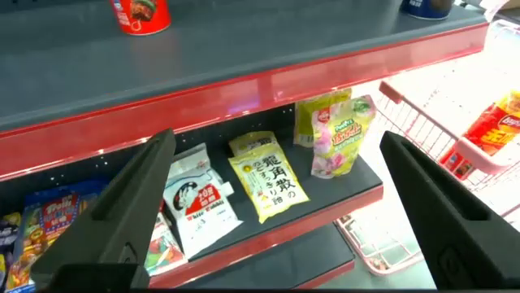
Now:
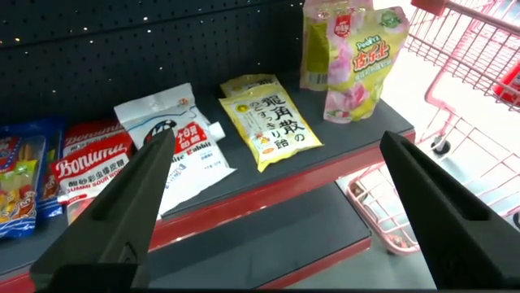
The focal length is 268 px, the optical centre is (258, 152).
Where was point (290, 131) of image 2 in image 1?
[284, 189]
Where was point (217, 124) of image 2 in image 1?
[227, 183]
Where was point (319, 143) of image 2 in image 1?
[307, 199]
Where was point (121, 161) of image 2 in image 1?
[159, 218]
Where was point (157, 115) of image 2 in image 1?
[181, 177]
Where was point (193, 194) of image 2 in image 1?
[211, 243]
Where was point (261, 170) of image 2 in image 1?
[261, 222]
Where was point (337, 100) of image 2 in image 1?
[321, 163]
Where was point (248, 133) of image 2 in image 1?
[251, 190]
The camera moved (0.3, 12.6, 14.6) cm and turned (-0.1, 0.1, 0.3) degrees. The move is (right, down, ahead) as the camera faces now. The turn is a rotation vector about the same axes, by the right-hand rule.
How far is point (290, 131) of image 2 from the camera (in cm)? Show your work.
In image 1: (284, 189)
Lens distortion: small
Without the rotation = (284, 189) rotated by (0.1, -0.1, -0.3) degrees = (284, 188)
Disparity in y = 188 - 131 = 57 px
Pixels from centre = 188 - 152 = 36 px
Depth = (focal length × move down - pixels from centre × move ahead) / disparity = (268 × 12.6 - 36 × 14.6) / 57 = (3376.8 - 525.6) / 57 = 2851.2 / 57 = 50.0 cm
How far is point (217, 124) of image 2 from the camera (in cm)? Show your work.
In image 1: (227, 183)
Lens distortion: small
Without the rotation = (227, 183) rotated by (0.1, -0.1, -0.3) degrees = (227, 183)
Disparity in y = 183 - 124 = 59 px
Pixels from centre = 183 - 152 = 31 px
Depth = (focal length × move down - pixels from centre × move ahead) / disparity = (268 × 12.6 - 31 × 14.6) / 59 = (3376.8 - 452.6) / 59 = 2924.2 / 59 = 49.6 cm
